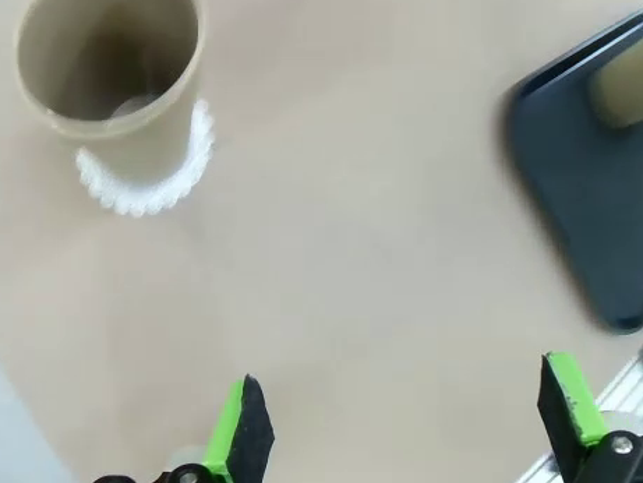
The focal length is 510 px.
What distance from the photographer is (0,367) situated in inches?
12.00

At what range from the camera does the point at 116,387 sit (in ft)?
1.062

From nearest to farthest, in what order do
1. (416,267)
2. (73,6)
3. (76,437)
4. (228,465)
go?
(228,465)
(73,6)
(76,437)
(416,267)

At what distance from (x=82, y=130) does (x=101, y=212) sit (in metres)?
0.161

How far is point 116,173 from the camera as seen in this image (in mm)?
290

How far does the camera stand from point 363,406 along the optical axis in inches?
14.26

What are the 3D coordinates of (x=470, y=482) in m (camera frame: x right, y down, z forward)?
(0.121, 0.202, 0.376)

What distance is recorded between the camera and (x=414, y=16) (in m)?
0.398

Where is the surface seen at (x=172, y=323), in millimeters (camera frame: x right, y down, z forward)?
(-104, 56, 337)

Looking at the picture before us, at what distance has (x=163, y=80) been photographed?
12.18 inches

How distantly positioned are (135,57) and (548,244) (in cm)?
35.7

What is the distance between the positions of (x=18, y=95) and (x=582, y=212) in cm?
48.5

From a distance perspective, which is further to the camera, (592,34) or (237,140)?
(592,34)

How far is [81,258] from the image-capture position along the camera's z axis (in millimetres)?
327

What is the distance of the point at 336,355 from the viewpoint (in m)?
0.362

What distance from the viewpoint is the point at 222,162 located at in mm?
354

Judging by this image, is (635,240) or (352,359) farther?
(635,240)

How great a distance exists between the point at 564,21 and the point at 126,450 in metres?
0.545

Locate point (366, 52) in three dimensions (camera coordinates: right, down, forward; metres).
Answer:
(0.034, -0.151, 0.385)

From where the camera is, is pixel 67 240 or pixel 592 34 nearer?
pixel 67 240

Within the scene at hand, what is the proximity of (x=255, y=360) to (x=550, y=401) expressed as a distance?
0.840 feet

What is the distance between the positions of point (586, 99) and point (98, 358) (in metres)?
0.479

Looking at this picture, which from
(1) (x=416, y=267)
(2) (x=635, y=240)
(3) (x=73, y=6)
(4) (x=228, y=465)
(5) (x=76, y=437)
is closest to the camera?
(4) (x=228, y=465)
